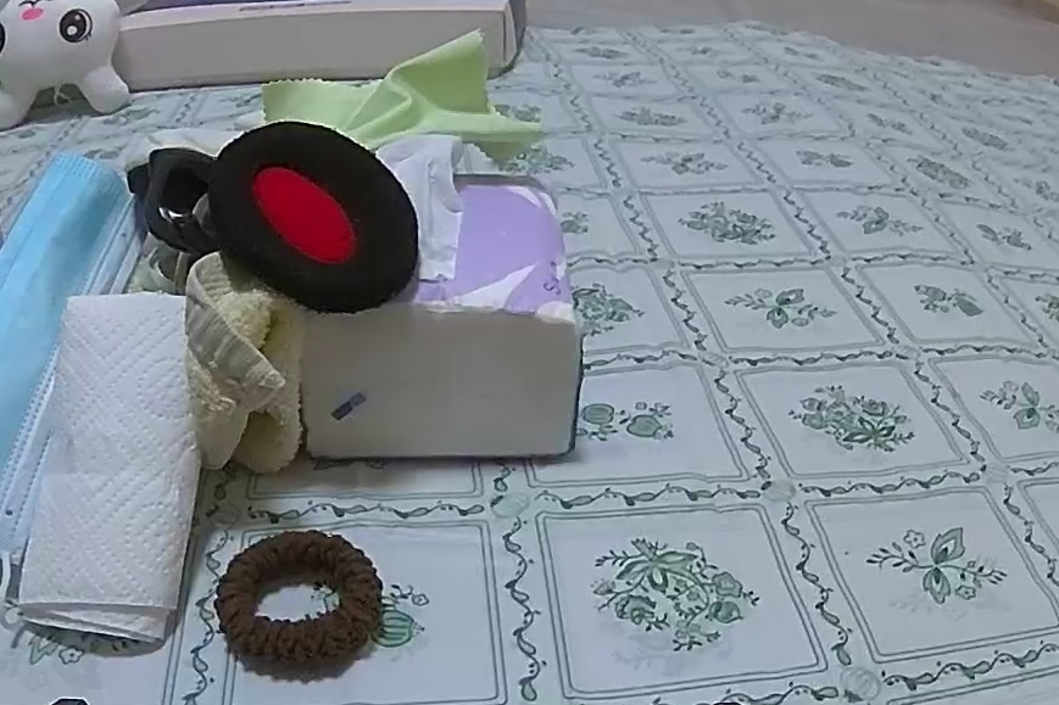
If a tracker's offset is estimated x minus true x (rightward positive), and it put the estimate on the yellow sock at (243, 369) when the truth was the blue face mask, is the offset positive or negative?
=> Positive.
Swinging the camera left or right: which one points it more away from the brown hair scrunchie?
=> Right.
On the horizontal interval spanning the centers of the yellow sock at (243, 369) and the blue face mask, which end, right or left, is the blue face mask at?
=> Left.
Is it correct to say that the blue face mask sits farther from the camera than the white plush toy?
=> No.
